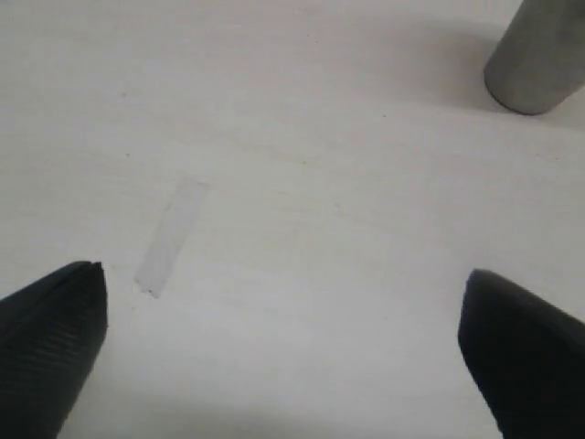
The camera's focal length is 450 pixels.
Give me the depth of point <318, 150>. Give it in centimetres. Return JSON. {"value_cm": 32.4}
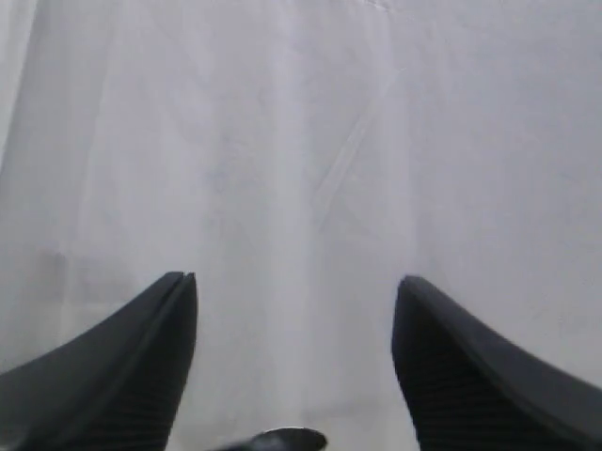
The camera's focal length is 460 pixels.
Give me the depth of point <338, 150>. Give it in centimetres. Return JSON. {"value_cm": 73.1}
